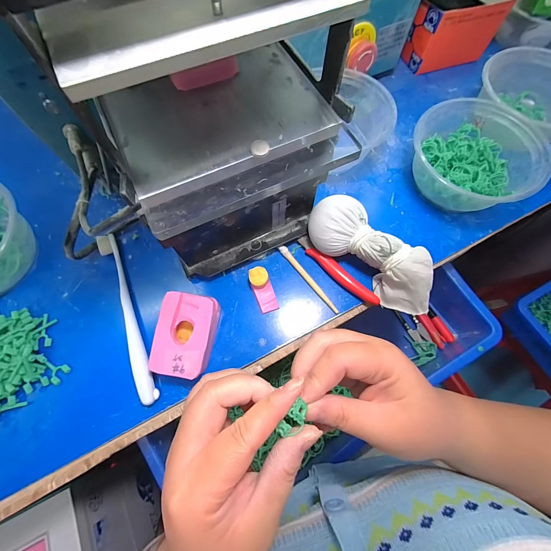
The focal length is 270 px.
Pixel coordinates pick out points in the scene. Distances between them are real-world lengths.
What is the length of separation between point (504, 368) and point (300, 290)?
3.307ft

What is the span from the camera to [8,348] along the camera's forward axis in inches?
10.14

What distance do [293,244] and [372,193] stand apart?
0.121 m

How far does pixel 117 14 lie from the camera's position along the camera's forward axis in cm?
11.1

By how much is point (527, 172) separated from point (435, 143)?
99 millimetres

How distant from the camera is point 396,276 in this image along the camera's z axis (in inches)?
10.29

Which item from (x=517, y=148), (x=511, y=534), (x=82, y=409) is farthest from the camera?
(x=517, y=148)

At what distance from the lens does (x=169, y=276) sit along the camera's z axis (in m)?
0.305

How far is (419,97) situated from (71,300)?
0.520 m

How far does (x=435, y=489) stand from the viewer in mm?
197

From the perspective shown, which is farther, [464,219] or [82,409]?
[464,219]

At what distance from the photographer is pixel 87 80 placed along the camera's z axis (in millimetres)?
98

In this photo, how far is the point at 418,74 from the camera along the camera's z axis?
40.3 cm

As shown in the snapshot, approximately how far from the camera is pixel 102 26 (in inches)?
4.26

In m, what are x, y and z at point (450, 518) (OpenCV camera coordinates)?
(0.112, 0.155, 0.178)

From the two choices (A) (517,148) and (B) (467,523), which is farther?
(A) (517,148)

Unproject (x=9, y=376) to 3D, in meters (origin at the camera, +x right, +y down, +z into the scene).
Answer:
(-0.238, 0.090, 0.251)

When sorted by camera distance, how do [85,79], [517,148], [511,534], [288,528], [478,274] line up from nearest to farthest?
[85,79], [511,534], [288,528], [517,148], [478,274]

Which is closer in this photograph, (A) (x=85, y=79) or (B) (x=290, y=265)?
(A) (x=85, y=79)

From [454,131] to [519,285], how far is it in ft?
2.413

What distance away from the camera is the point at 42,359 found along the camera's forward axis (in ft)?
0.875

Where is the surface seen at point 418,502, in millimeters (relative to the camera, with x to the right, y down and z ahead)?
(98, 154, 190)

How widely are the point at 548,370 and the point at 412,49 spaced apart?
23.52 inches
